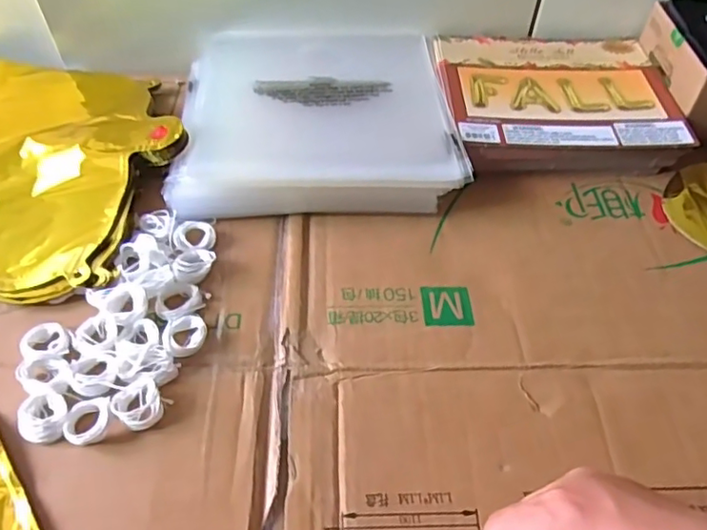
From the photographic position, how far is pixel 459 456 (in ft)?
1.112

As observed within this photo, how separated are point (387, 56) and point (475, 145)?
0.146m

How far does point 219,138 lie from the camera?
1.539 feet

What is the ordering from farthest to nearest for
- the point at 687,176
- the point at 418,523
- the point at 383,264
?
the point at 687,176, the point at 383,264, the point at 418,523

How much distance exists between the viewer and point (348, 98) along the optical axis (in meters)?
0.514

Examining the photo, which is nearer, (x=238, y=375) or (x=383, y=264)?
(x=238, y=375)

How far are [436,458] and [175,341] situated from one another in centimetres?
17.6

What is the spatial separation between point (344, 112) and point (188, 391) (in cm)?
26.7

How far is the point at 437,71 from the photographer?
53.6 cm

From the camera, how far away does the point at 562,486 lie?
0.864 feet

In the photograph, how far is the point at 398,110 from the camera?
0.498 meters

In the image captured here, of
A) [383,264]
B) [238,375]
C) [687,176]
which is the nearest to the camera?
[238,375]

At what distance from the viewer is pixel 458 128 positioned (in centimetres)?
47.9

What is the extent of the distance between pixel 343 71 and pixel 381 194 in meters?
0.153

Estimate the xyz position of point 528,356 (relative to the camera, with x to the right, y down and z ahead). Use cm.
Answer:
(11.3, 5.9, 38.0)

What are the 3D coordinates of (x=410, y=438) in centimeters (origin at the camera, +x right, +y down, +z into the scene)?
(3.3, 10.2, 34.5)

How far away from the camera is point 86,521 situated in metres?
0.314

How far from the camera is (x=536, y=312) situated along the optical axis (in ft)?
1.318

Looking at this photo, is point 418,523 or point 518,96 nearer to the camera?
point 418,523

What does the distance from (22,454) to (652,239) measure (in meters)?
0.453

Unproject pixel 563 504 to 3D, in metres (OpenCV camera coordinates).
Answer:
(0.090, 0.103, 0.253)

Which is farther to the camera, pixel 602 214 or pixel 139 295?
pixel 602 214

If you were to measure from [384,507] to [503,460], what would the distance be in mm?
74
